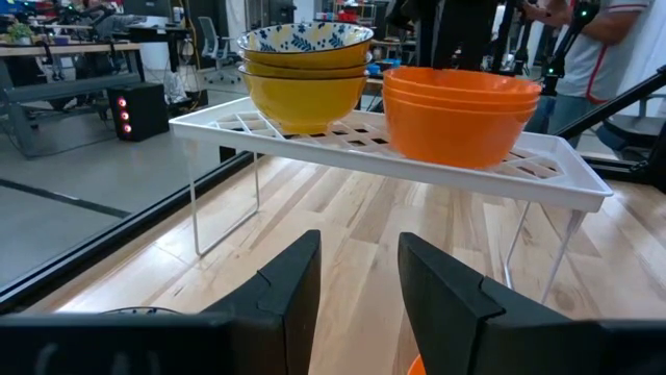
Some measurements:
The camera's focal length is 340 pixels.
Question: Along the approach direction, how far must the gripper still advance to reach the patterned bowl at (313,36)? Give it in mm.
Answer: 245 mm.

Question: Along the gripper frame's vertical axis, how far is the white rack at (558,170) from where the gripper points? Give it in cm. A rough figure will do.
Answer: 2 cm down.

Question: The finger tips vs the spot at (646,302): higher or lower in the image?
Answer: Higher.

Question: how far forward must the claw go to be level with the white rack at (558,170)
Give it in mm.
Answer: 163 mm.

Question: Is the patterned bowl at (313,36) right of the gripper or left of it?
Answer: Left.

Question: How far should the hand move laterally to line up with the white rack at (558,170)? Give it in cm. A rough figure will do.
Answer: 17 cm to the right.

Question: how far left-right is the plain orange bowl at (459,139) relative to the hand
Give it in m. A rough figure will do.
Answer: 0.08 m to the right.

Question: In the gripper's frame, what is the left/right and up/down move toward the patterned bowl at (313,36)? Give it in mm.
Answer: 32 mm to the left, then 83 mm up.

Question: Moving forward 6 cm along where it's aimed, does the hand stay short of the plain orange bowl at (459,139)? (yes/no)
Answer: Yes.

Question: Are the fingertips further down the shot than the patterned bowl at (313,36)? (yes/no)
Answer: Yes.

